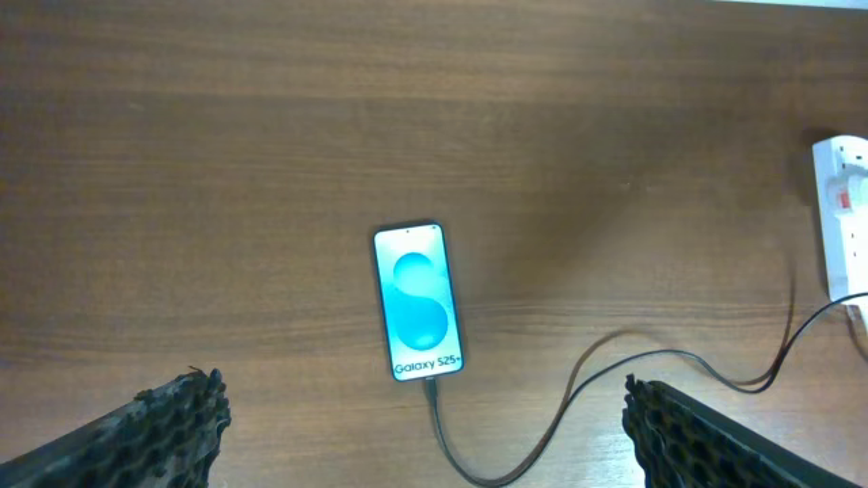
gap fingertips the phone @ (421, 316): 36.9 centimeters
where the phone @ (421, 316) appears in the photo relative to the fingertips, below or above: above
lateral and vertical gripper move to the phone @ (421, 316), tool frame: left 1.4 centimeters and down 19.8 centimeters
